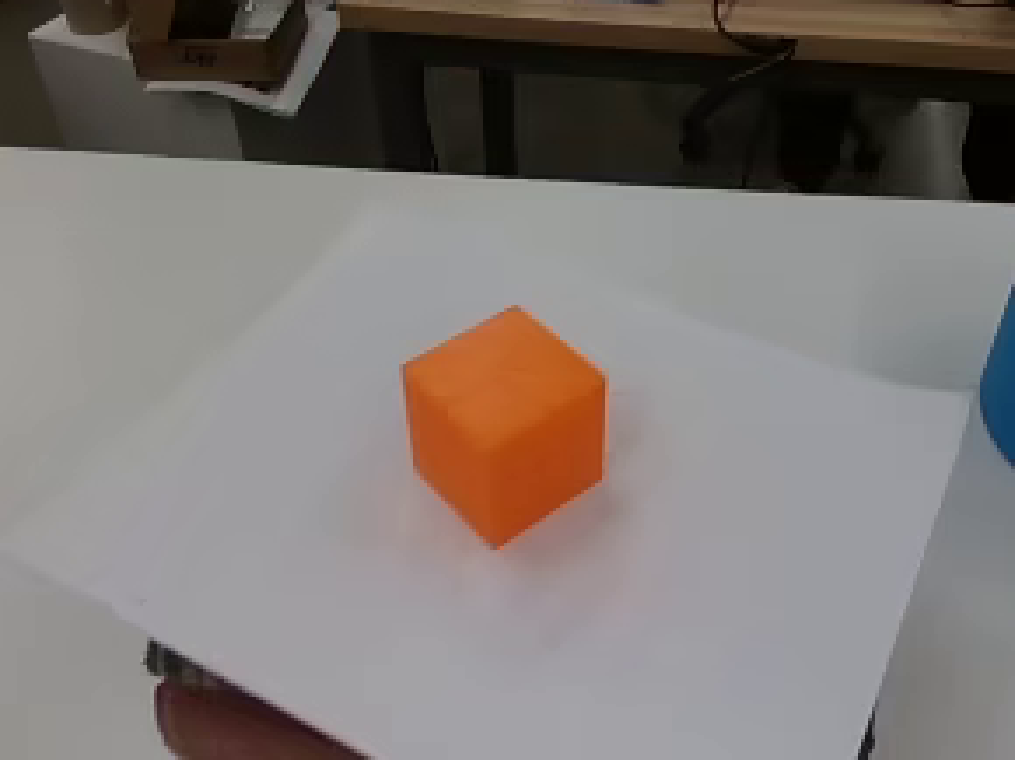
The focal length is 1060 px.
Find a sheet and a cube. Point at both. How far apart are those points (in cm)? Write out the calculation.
Sheet: at (736, 586), depth ≈ 35.3 cm
Cube: at (509, 425), depth ≈ 33.9 cm
Difference in the image plane ≈ 9.3 cm
Depth difference = 35.3 - 33.9 = 1.4 cm
Total distance = √(difference in the image plane² + depth difference²) = √(9.3² + 1.4²) = 9.4 cm
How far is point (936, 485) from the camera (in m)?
0.382
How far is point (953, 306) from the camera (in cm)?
65.7
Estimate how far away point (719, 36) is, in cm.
119.5
